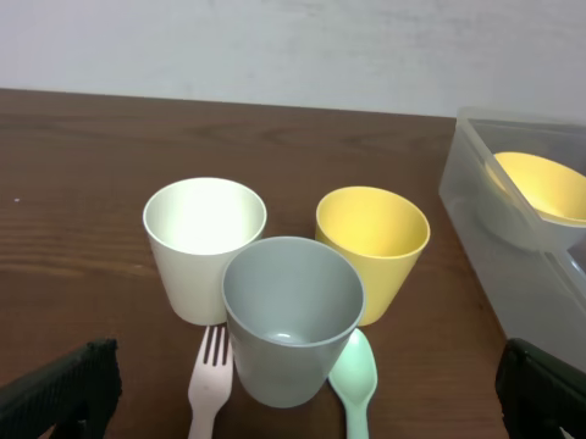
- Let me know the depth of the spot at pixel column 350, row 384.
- 25.0 centimetres
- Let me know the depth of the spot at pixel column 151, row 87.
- 56.9 centimetres
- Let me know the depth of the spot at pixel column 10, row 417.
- 6.7 centimetres
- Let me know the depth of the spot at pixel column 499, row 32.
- 55.2 centimetres
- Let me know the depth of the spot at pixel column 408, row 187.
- 46.0 centimetres
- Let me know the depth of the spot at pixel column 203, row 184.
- 27.9 centimetres
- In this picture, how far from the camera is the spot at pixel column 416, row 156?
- 52.3 centimetres
